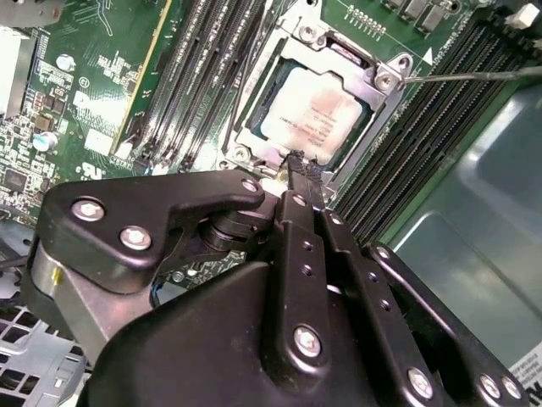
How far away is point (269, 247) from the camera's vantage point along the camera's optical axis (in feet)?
0.334

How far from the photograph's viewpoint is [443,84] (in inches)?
6.89

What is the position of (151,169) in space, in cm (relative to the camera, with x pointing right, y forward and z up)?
(-6.3, 17.8, 1.7)

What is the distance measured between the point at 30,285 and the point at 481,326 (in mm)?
165

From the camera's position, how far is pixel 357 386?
0.221 feet

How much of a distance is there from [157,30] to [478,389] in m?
0.155

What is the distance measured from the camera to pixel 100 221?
69mm

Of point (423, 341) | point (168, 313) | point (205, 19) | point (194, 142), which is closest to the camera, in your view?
point (168, 313)

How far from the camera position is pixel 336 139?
7.10 inches

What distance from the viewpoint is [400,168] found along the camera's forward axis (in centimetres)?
19.6

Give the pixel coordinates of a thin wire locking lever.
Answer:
[474,75]

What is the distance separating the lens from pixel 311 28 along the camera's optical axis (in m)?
0.156

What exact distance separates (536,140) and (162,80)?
0.608ft

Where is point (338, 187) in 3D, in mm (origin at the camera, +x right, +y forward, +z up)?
(41, 199, 8)

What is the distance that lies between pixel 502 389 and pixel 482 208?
112 millimetres

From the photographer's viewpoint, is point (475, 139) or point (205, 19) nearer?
point (205, 19)

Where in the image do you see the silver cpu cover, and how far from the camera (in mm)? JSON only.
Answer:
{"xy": [378, 80], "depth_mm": 168}

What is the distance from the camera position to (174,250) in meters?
0.096

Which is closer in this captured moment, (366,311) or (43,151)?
(366,311)
